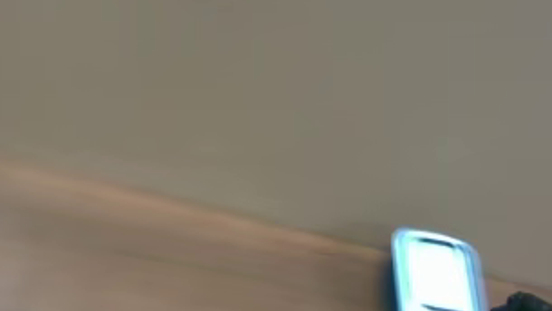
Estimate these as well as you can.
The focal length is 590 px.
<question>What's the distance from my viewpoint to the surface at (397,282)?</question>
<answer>I'd say 66.4cm.</answer>
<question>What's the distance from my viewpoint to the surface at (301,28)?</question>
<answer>I'd say 57.7cm.</answer>
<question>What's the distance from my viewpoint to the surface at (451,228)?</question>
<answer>I'd say 76.7cm.</answer>
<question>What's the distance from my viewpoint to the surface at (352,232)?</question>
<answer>I'd say 76.5cm.</answer>
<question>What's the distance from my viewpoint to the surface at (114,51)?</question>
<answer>I'd say 58.4cm.</answer>
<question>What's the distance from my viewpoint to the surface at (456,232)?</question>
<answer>I'd say 77.2cm.</answer>
